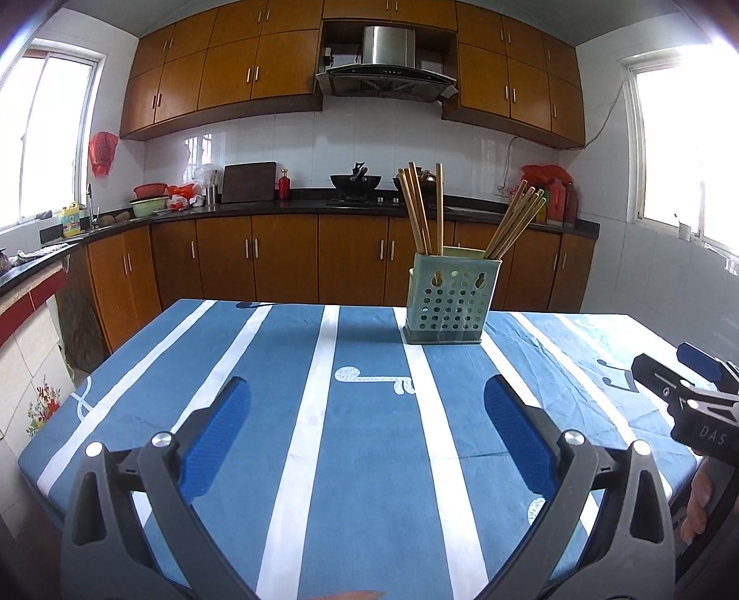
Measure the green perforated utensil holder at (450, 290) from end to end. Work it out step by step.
Physical size ~ 15.6 cm
Edge pixels: (446, 343), (458, 247)
Size in the image = sqrt((458 - 446)**2 + (343 - 247)**2) = 97 px
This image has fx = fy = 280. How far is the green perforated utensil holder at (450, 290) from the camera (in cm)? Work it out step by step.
Distance from the camera = focal length * physical size / size in the image = 280 * 15.6 / 97 = 45.0 cm
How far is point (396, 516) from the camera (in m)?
0.176
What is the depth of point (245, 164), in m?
1.793
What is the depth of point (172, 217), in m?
1.412
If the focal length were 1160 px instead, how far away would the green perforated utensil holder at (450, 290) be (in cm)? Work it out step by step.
Distance from the camera = focal length * physical size / size in the image = 1160 * 15.6 / 97 = 186.6 cm
